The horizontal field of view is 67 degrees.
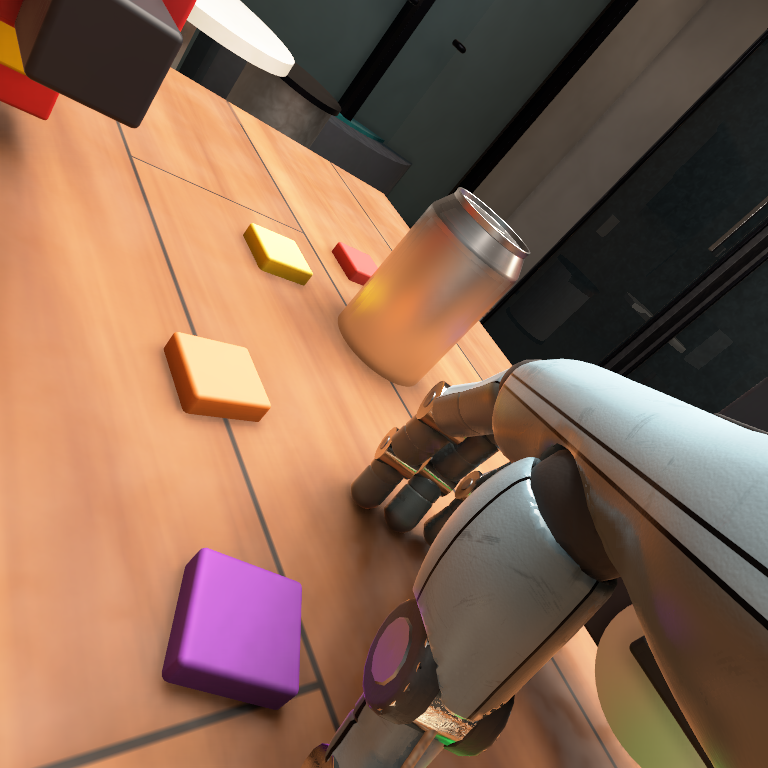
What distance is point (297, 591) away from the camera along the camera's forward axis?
0.177m

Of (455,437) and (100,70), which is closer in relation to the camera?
(100,70)

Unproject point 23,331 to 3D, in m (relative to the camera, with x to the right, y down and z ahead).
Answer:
(-0.119, -0.017, 0.190)

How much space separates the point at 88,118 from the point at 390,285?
19.4 centimetres

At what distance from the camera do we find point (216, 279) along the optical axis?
0.295 metres

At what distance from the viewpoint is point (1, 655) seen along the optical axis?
0.411 feet

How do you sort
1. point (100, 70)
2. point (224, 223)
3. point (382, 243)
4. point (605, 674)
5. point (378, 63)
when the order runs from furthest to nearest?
point (378, 63) > point (382, 243) > point (224, 223) > point (605, 674) > point (100, 70)

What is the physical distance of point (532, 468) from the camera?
11.4 cm

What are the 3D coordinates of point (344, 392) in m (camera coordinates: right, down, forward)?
(-0.021, 0.004, 0.301)

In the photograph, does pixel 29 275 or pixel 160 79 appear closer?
pixel 160 79

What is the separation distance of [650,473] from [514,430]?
0.157 ft

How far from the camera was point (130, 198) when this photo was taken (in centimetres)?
29.5

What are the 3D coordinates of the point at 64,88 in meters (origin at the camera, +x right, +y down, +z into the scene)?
(-0.078, -0.072, 0.141)

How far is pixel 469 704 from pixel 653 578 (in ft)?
0.173

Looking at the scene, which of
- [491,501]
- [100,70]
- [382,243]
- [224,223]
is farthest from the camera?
[382,243]

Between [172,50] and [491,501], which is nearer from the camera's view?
[491,501]

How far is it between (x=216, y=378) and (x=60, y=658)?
0.367ft

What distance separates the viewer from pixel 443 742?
0.114 metres

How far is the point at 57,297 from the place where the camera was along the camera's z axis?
212 mm

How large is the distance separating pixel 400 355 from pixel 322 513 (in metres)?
0.133

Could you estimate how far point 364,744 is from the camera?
11.6 centimetres

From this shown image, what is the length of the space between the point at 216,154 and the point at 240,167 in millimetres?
20

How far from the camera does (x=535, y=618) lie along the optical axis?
0.331 feet
